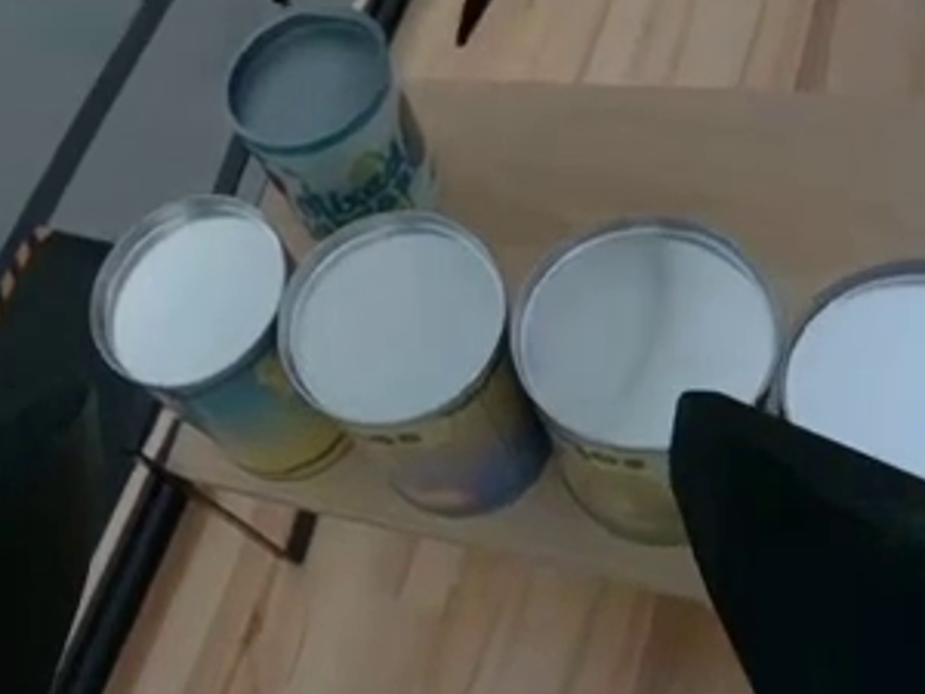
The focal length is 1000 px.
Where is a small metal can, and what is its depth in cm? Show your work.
Position in the image: (322, 118)
Edge pixels: (252, 150), (402, 94)
Apparent size = sqrt((402 - 252)^2 + (150 - 94)^2) = 160 px
True size: about 5.8 cm
Depth = focal length * true size / apparent size = 1000 * 5.8 / 160 = 36.2 cm
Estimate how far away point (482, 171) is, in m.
0.417
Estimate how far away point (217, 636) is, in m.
0.517
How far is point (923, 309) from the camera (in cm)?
24.2
